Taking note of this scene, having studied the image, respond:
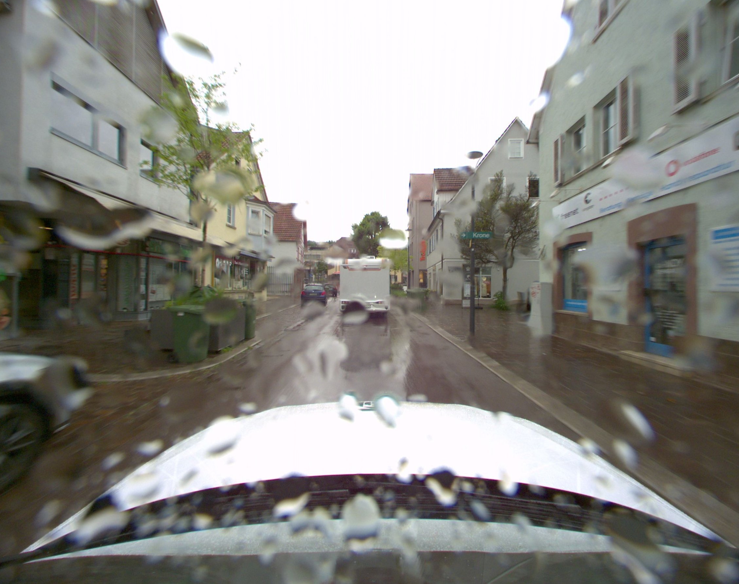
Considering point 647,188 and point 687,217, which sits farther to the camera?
point 647,188

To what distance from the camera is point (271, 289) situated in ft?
109

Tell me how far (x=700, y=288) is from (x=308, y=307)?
1700cm

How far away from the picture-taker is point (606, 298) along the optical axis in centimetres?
689

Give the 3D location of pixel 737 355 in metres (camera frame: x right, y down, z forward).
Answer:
(4.91, 0.83, 4.30)

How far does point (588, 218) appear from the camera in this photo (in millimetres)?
7444

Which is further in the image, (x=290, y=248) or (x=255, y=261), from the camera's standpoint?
(x=290, y=248)

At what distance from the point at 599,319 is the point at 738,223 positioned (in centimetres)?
323

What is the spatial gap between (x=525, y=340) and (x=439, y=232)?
1702 centimetres

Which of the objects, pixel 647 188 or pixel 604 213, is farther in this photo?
pixel 604 213

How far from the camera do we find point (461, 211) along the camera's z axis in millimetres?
21320

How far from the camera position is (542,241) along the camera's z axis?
9827 mm

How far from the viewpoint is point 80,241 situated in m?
9.73

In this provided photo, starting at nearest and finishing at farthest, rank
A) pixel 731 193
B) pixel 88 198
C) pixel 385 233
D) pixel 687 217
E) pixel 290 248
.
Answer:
pixel 731 193, pixel 687 217, pixel 88 198, pixel 290 248, pixel 385 233

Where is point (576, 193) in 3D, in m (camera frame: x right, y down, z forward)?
(5.20, -2.45, 7.96)

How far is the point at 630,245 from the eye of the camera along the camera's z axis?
20.2ft

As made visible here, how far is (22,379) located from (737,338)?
7837mm

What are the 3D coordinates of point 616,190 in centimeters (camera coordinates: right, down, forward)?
(507, -208, 650)

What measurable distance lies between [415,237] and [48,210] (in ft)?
111

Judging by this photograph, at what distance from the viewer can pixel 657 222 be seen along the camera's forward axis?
5.51 meters

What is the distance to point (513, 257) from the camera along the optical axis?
58.2ft

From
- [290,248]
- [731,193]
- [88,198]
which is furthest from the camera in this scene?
[290,248]

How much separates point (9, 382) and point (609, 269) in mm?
9043
